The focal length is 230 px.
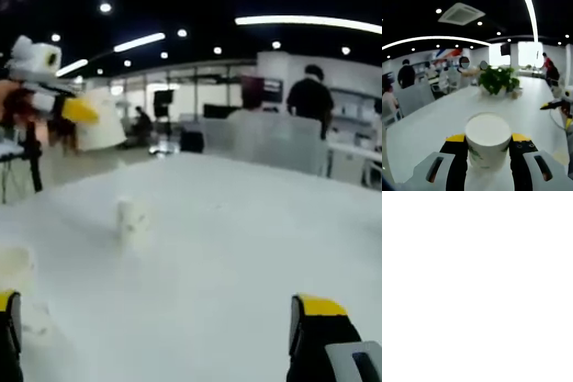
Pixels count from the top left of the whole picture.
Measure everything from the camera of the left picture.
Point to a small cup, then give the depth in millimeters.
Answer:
(129, 221), 385 millimeters

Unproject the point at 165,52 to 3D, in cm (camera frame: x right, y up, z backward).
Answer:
(-53.7, 360.0, -523.9)

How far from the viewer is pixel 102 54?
15.071 ft

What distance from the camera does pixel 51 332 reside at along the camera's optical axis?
19.5 centimetres

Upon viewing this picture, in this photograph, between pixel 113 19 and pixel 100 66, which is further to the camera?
pixel 100 66

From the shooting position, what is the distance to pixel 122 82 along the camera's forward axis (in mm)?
5486

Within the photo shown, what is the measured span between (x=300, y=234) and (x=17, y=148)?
79.6 centimetres

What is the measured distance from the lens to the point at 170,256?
377mm

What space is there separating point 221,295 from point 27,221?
1.501ft

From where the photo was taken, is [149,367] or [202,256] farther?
[202,256]

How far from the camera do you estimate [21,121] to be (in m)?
0.293

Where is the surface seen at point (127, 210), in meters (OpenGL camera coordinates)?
(-0.108, -0.033, -0.382)

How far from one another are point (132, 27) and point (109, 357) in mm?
4828

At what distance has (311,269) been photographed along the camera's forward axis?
0.346 meters

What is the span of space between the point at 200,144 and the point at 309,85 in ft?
8.554

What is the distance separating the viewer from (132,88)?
5484 mm

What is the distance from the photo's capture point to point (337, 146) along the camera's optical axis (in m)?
2.326

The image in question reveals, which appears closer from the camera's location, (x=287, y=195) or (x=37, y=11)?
(x=287, y=195)
